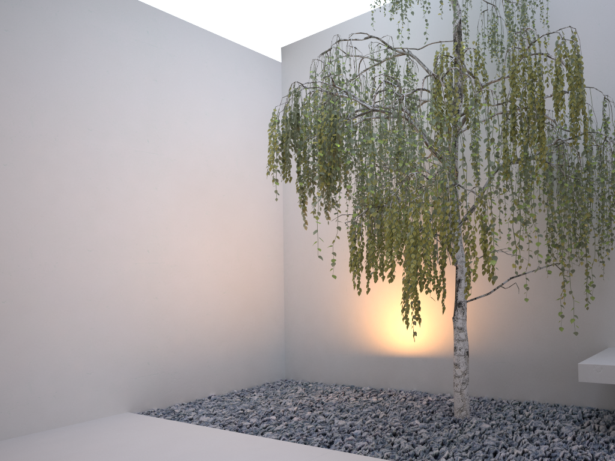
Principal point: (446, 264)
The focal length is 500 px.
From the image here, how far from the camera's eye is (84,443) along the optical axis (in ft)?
9.89

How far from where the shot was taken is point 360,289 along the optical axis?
2734 millimetres

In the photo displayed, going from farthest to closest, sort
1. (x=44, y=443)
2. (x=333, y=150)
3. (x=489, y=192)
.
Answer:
(x=44, y=443) → (x=333, y=150) → (x=489, y=192)

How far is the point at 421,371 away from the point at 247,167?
2558 mm

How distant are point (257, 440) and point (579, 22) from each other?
3.43 m

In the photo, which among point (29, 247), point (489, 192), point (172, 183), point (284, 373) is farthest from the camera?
point (284, 373)

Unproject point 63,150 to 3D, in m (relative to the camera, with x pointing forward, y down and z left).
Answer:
(3.51, -0.79, 2.70)

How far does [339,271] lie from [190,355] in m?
1.41

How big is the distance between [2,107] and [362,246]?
2596mm

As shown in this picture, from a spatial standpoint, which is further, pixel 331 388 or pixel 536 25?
pixel 331 388

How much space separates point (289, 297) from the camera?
5042 mm

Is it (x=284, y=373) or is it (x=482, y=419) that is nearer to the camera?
(x=482, y=419)

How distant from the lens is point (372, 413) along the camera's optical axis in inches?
138

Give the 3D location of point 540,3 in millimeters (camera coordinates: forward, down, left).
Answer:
(3342, -1727, -571)

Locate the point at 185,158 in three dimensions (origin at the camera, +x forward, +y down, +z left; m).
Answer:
(4.26, -0.90, 2.24)

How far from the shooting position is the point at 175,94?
4.21 metres

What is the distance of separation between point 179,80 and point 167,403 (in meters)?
2.68

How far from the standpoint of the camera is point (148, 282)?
156 inches

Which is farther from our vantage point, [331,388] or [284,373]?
[284,373]

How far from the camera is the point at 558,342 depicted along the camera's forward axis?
11.8 feet

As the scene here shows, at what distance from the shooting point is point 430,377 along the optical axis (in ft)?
13.6

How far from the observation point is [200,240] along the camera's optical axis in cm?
435

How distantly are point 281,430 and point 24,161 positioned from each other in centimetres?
247
